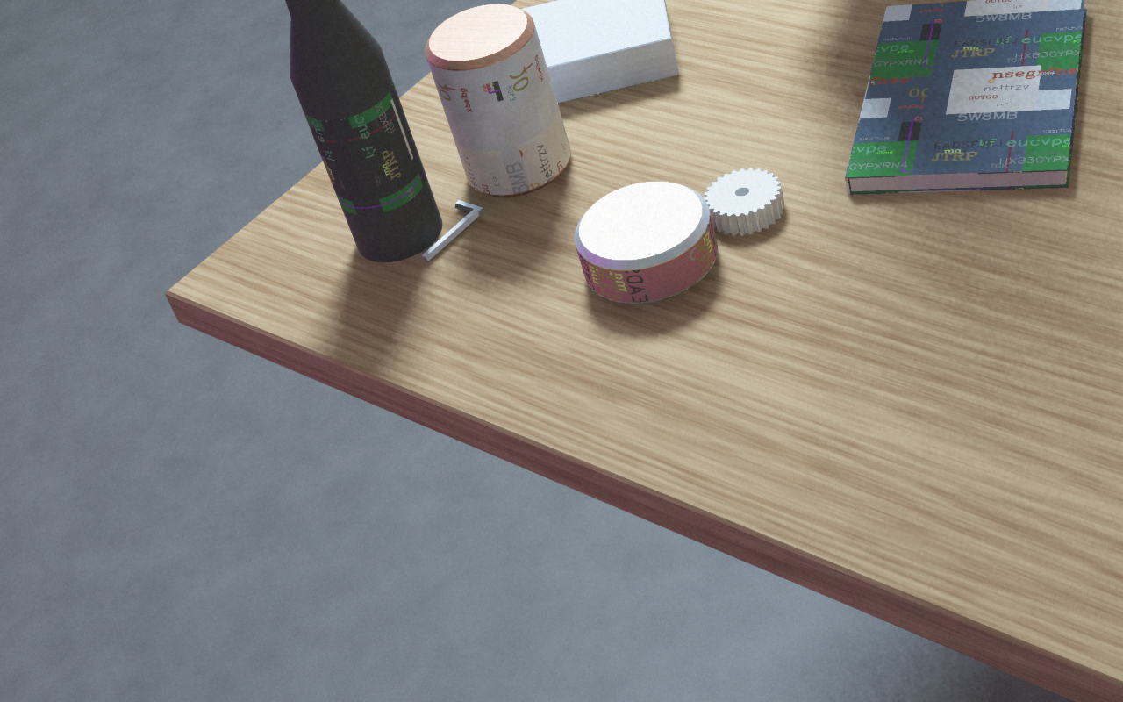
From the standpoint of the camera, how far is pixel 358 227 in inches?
47.50

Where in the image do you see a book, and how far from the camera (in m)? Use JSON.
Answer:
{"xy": [970, 97], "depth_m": 1.177}

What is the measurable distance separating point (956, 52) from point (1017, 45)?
39 millimetres

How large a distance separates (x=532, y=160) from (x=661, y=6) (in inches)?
7.11

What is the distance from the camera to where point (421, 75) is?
2.781 m

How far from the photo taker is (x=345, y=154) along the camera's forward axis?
116.2cm

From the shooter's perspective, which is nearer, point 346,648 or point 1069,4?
point 1069,4

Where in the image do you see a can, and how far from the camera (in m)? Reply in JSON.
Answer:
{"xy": [498, 99], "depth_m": 1.186}

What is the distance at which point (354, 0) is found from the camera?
301.2cm

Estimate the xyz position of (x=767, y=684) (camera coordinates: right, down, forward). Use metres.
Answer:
(0.198, 0.320, 1.767)

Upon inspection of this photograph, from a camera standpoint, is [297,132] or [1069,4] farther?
[297,132]

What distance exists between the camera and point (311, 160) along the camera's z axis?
267.4 cm

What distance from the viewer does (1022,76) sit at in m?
1.181

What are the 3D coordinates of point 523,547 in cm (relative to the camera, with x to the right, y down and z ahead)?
(-4.1, 21.1, 198.3)

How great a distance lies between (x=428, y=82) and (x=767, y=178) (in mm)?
331

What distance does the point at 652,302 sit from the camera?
1117 millimetres

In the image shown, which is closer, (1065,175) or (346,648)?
(1065,175)

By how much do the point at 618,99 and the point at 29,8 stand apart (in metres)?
2.259

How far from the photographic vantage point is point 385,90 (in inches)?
45.35
